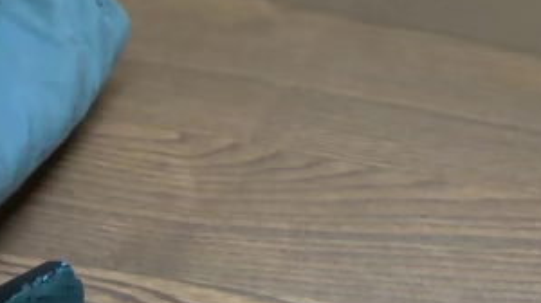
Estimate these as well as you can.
**Question:** Give the depth of the spot at (356, 289) relative to the camera. A rough figure will do.
**Answer:** Approximately 32 centimeters.

**Question:** Estimate depth: the spot at (433, 42). A rough figure will do.
**Answer:** Maybe 57 centimeters.

**Question:** For this image, is the spot at (386, 228) less than 79 centimeters away from the camera? Reply YES or NO.
**Answer:** YES

